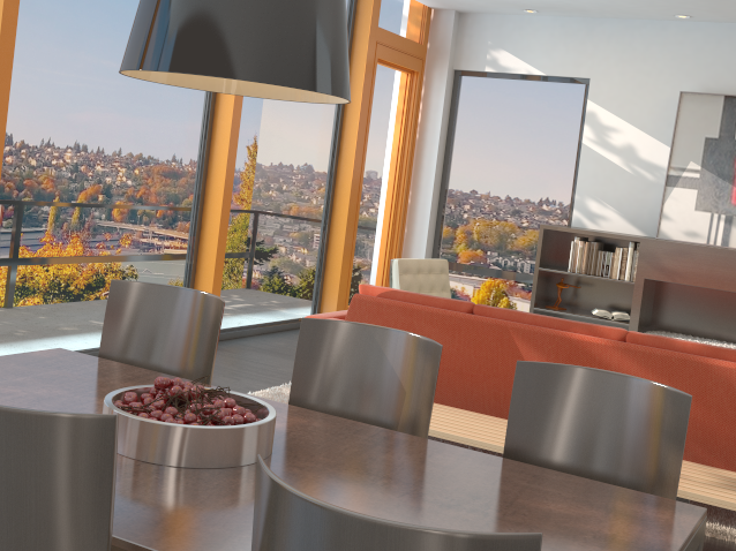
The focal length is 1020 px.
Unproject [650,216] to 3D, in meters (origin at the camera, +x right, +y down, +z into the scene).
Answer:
(2.59, -0.55, 9.40)

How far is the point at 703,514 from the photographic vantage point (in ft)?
8.27

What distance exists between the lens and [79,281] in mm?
6534

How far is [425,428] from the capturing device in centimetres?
298

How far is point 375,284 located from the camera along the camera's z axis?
10155 mm

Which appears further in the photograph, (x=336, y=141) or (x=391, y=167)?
(x=391, y=167)

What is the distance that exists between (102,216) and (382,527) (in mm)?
5539

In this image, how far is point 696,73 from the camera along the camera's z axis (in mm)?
9157

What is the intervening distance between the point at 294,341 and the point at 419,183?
267 centimetres

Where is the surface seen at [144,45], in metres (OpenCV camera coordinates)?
(-0.50, -0.52, 2.28)

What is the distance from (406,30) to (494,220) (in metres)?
2.07

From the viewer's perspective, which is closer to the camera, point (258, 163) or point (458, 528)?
point (458, 528)

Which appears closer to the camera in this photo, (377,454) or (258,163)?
(377,454)

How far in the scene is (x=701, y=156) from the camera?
8.94 m

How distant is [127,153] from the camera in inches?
265

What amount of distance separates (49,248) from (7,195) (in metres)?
0.49

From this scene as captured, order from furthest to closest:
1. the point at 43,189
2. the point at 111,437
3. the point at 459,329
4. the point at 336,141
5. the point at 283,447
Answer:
the point at 336,141
the point at 43,189
the point at 459,329
the point at 283,447
the point at 111,437

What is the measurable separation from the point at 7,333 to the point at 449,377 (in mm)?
2699

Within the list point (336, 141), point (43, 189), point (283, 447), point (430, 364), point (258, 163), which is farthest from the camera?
point (336, 141)

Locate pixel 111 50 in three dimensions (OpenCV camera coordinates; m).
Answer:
(-1.64, -1.44, 6.44)

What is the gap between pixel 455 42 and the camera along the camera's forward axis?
400 inches

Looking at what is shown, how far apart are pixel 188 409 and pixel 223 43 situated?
0.90 m

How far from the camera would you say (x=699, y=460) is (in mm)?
4656
